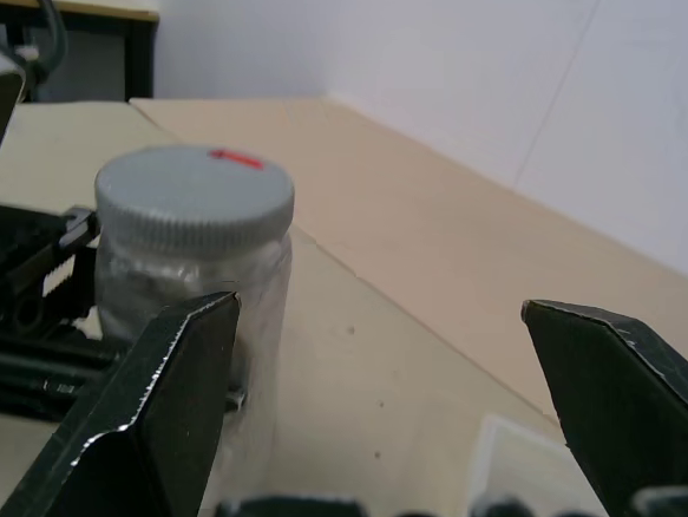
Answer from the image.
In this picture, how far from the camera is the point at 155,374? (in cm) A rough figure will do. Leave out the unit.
6

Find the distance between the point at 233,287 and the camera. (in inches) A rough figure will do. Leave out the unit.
5

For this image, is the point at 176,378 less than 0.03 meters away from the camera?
No

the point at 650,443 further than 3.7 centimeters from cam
Yes

